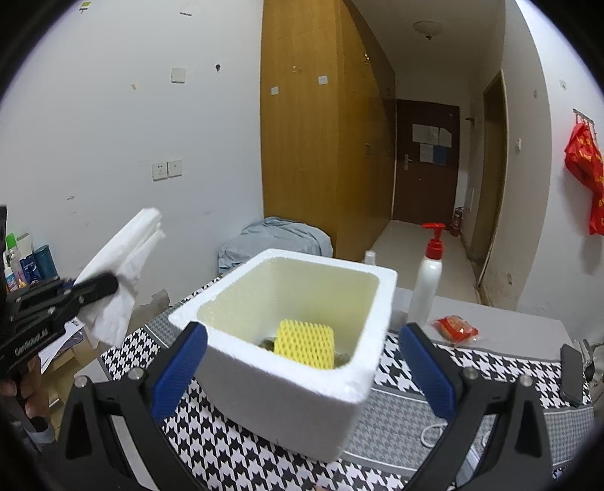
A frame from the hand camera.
Along the camera's viewing axis, the point at (x=484, y=168) is 184 centimetres out.
Between the point at (x=262, y=430) and the point at (x=384, y=151), the one lying at greater depth is the point at (x=384, y=151).
The real-world distance between the point at (x=388, y=175) and the point at (x=354, y=118) is approximately 176 centimetres.
From the viewpoint of this photo, the point at (x=354, y=118) is 141 centimetres away.
